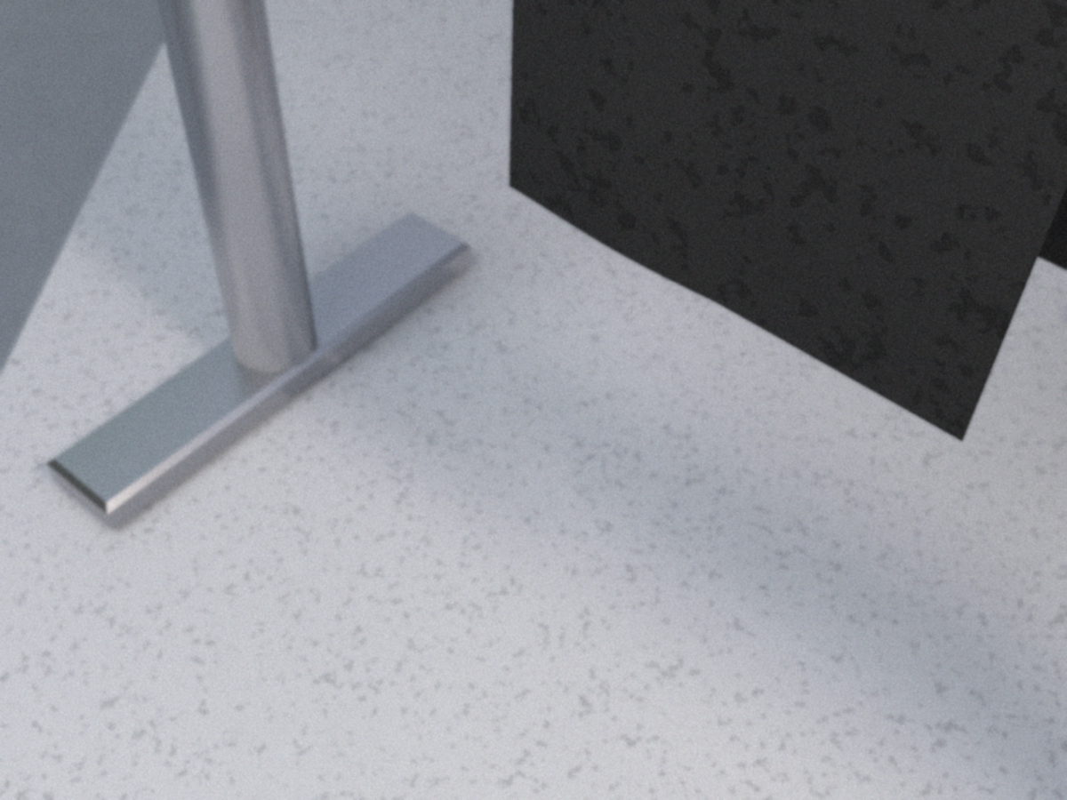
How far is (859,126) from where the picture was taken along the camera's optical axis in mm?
204

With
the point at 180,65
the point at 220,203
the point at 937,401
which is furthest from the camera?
the point at 220,203

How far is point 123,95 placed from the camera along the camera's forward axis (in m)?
1.856

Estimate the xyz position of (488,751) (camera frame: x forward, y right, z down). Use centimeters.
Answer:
(34.7, -1.2, 9.3)

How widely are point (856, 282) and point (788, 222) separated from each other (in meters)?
0.016

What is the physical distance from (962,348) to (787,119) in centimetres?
4.7

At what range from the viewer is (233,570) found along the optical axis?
385mm

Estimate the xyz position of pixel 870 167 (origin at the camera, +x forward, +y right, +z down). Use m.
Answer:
(0.207, 0.053, -0.037)

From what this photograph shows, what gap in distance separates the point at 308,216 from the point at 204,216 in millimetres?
113

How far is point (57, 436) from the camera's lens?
419 millimetres

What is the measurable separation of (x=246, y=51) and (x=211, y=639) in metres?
0.162

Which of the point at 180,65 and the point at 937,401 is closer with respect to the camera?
the point at 937,401

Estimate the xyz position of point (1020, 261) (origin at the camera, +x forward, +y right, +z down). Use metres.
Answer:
(0.198, 0.074, -0.021)

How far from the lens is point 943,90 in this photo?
0.627ft

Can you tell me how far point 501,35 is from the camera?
1.908 ft

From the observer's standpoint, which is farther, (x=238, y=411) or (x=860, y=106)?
(x=238, y=411)

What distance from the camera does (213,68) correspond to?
0.340 metres

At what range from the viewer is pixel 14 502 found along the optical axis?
401 mm

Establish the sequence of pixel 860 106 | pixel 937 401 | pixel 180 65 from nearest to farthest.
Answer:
1. pixel 860 106
2. pixel 937 401
3. pixel 180 65

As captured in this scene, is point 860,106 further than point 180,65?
No

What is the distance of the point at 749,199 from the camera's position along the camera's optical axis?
228mm

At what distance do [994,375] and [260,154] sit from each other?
253 millimetres

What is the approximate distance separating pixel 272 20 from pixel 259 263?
239mm
